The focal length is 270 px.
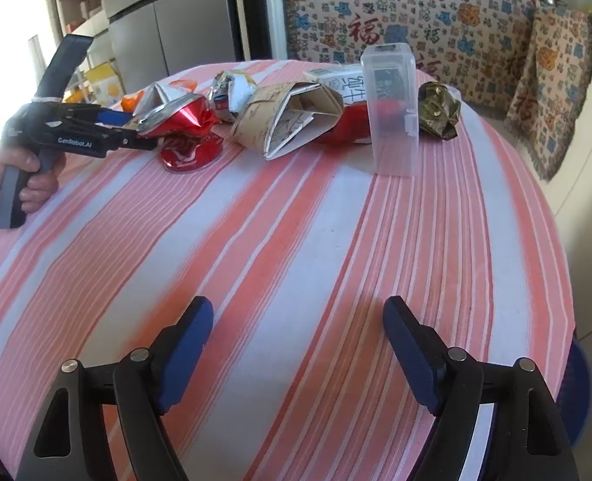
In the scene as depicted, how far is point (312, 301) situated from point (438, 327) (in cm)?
6.1

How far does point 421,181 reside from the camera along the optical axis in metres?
0.169

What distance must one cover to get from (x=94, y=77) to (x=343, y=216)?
198.2cm

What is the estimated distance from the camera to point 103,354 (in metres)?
0.102

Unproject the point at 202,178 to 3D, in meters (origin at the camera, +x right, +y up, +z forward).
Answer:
(-0.070, 0.046, 0.187)

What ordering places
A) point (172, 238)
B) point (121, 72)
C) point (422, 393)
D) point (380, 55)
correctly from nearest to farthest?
point (422, 393) → point (380, 55) → point (172, 238) → point (121, 72)

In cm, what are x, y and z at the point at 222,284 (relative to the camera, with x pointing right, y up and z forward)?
(-3.7, -2.2, 12.9)

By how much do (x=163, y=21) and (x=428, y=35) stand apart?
1.107 m

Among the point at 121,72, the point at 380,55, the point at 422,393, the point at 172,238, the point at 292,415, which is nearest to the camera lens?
the point at 422,393

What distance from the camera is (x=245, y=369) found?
102 millimetres

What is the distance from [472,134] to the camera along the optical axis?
20.8 cm

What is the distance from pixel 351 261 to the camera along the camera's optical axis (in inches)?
5.25

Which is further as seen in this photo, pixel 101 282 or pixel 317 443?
pixel 101 282

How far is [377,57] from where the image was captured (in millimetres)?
121

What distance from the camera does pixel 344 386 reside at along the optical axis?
9.5cm

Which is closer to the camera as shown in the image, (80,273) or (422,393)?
(422,393)

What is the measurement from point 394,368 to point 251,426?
6.3cm

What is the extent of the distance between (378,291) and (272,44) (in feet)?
3.366

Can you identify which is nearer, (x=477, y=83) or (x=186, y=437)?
(x=186, y=437)

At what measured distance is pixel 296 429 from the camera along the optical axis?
0.277 ft

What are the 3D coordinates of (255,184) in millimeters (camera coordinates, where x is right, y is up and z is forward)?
(-28, 39, 179)

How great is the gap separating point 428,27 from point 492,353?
1.006 m

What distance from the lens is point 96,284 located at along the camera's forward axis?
0.426 feet
